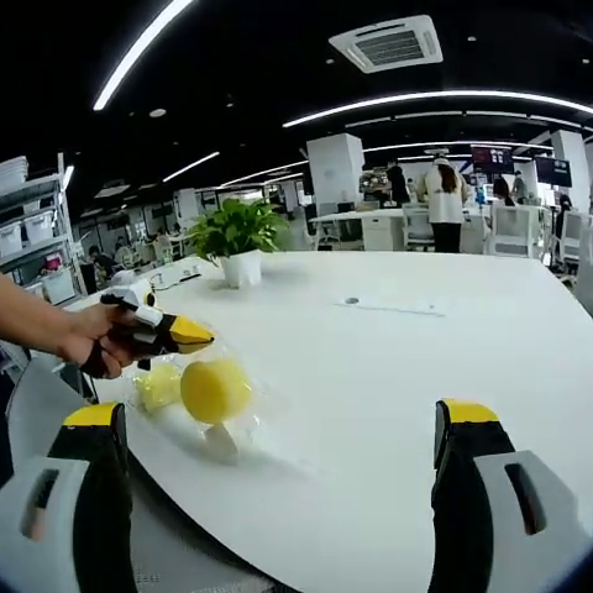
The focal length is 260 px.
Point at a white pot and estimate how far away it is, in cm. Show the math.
Location: (242, 268)
Endpoints: (225, 274), (260, 266)
Size in pixels = √((260 - 225)² + (274 - 266)²) = 36 px
Actual size ≈ 13.2 cm
Distance from the camera = focal length · actual size / size in pixels = 260 · 13.2 / 36 = 95.3 cm
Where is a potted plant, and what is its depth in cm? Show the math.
Location: (239, 231)
Endpoints: (220, 259), (271, 205)
Size in pixels = √((271 - 220)² + (259 - 205)²) = 74 px
Actual size ≈ 27.0 cm
Distance from the camera = focal length · actual size / size in pixels = 260 · 27.0 / 74 = 94.9 cm
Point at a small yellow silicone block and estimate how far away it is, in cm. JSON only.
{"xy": [214, 388], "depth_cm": 24.3}
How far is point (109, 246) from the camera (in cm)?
502.6
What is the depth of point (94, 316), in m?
0.274
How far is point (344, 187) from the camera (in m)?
5.389
